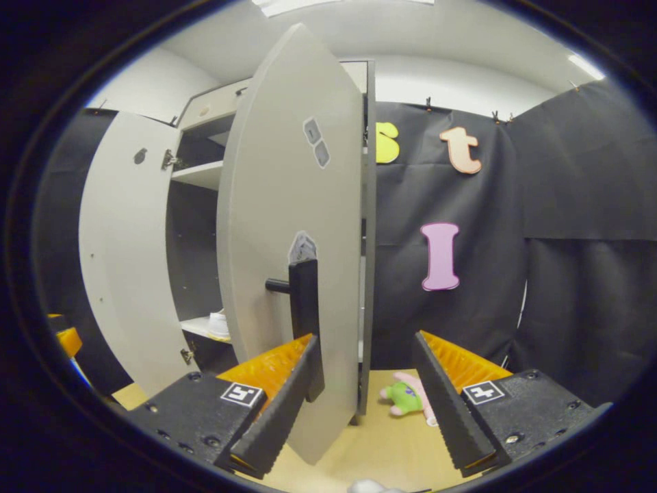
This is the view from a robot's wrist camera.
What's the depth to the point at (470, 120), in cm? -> 73.8 centimeters.
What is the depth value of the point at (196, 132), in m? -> 0.447 meters.
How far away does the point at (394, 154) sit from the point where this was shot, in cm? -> 84.5 centimeters.
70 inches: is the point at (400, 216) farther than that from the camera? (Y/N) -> N.
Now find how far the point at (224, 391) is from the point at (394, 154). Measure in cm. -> 99.3 centimeters.
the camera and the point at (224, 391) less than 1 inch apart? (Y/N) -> N.
